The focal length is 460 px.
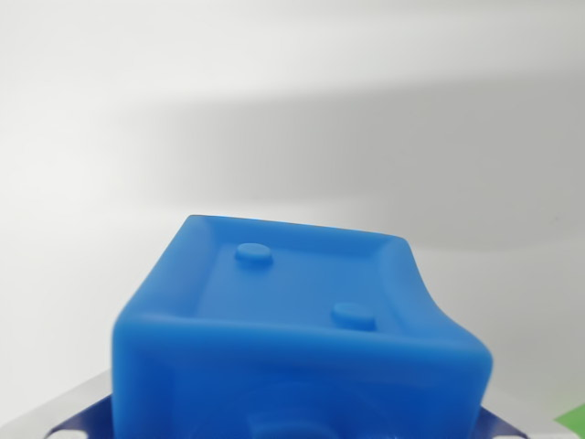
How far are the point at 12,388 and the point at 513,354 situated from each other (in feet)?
0.799

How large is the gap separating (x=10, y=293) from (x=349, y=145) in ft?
0.554

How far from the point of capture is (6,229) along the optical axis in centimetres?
20.6

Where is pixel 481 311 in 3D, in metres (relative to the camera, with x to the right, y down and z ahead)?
(0.084, 0.042, 0.215)

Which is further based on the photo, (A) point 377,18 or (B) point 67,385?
(B) point 67,385

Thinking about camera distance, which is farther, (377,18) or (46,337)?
(46,337)

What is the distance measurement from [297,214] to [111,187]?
0.081 metres

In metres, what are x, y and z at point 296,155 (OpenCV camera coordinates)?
(-0.001, -0.028, 0.196)

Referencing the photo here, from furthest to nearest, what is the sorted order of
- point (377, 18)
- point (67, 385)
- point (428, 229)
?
point (67, 385) → point (428, 229) → point (377, 18)

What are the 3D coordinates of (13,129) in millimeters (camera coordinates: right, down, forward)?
(-119, -38, 194)

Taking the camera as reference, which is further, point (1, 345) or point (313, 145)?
point (1, 345)

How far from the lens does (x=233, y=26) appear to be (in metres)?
0.182

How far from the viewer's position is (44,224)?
0.206 metres

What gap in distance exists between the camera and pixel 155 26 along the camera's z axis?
18.2 cm

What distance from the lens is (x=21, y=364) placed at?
22.6 centimetres

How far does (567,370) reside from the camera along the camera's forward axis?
0.728ft

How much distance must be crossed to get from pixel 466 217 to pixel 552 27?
8.1cm

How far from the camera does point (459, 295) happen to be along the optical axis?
213 millimetres

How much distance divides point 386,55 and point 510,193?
0.260 feet

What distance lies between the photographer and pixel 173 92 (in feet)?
0.621

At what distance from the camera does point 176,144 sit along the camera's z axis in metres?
0.195

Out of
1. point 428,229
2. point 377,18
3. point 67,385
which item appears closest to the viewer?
point 377,18

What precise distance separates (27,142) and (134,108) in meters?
0.048
